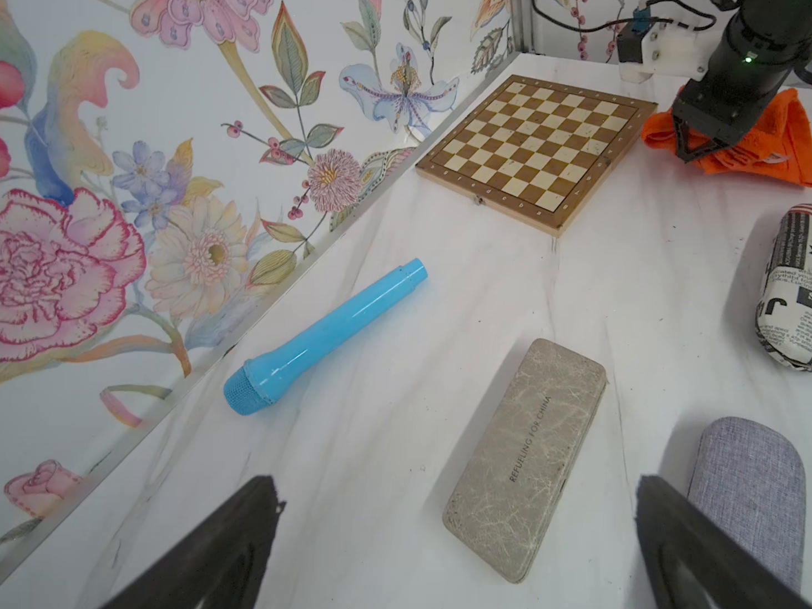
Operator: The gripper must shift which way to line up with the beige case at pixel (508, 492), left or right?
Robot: Right.
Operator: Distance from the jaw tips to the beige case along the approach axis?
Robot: 11.6 centimetres.
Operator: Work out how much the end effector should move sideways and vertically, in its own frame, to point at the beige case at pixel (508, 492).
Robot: Right: 3.7 centimetres and down: 15.7 centimetres.
